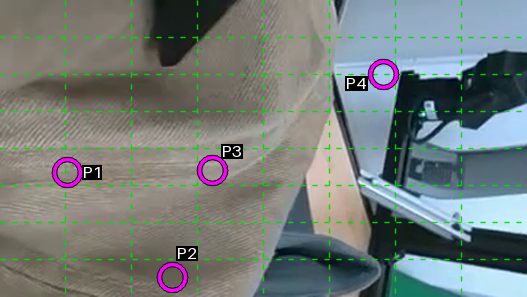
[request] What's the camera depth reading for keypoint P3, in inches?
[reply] around 4.5 inches
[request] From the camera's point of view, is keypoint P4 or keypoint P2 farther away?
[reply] keypoint P4
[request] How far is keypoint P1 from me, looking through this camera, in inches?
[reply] around 3.7 inches
